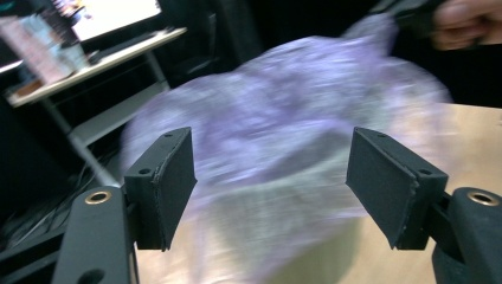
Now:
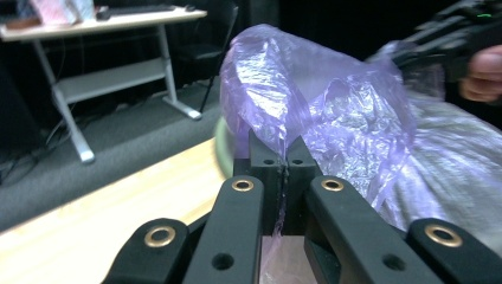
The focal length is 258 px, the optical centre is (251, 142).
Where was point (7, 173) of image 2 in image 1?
[52, 219]
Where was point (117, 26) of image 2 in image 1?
[108, 65]
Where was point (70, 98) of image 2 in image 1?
[87, 141]
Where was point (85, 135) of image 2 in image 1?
[109, 169]
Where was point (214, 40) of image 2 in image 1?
[202, 51]
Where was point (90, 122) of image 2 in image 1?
[111, 157]
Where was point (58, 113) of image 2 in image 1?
[79, 157]
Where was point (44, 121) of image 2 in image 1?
[72, 167]
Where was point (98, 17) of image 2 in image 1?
[90, 62]
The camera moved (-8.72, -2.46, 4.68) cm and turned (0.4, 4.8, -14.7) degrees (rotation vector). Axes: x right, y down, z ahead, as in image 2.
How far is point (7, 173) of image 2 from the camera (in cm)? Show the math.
Match in image 1: (52, 219)
Lens distortion: small
With the camera's turn undone = (52, 219) rotated by (-0.4, -4.8, 14.7) degrees = (0, 167)
Parallax in x = 0 - 7 = -7 px, too small to triangulate
Estimated depth ≈ 142.3 cm
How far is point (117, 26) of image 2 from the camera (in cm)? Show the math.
Match in image 1: (108, 65)
Lens distortion: small
With the camera's turn undone = (108, 65) rotated by (-0.4, -4.8, 14.7) degrees = (105, 25)
Parallax in x = 105 - 117 = -12 px
Pixels from centre = 105 - 251 = -146 px
Depth = (focal length · move right - pixels from centre · move ahead) / parallax = (258 · (-8.72) - (-146) · 4.68) / (-12) = (-2249.76 - (-683.28)) / (-12) = -1566.48 / (-12) = 130.5 cm
